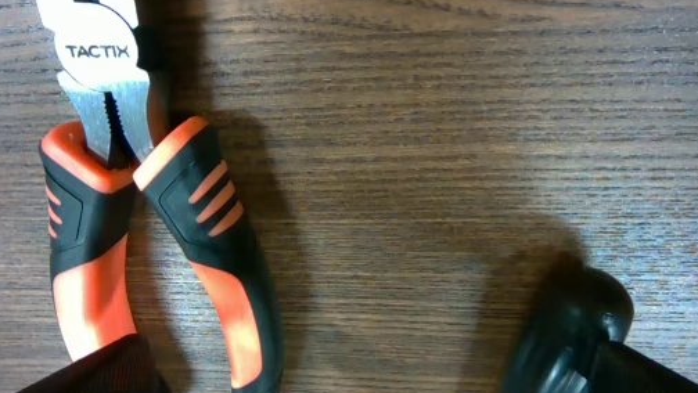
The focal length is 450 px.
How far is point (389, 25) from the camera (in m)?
0.093
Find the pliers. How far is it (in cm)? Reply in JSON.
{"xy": [105, 152], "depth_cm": 9.1}
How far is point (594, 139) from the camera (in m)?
0.100
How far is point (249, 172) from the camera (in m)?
0.106
